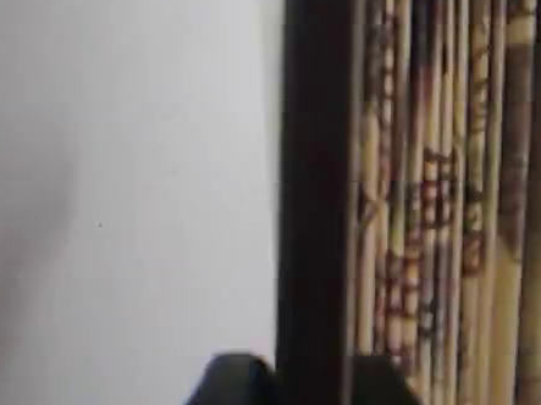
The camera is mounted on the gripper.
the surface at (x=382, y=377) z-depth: 11 cm
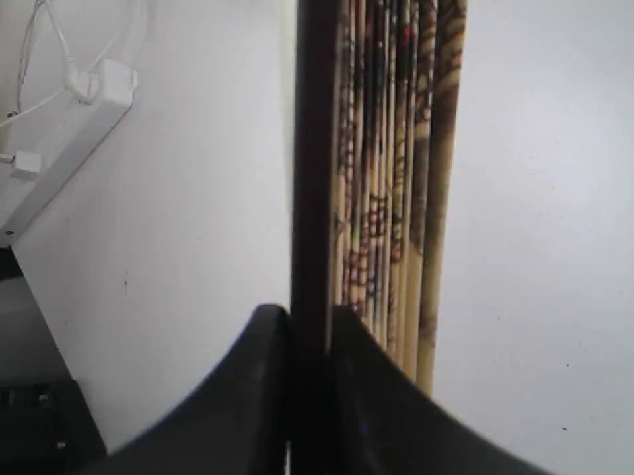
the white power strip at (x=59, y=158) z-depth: 69 cm
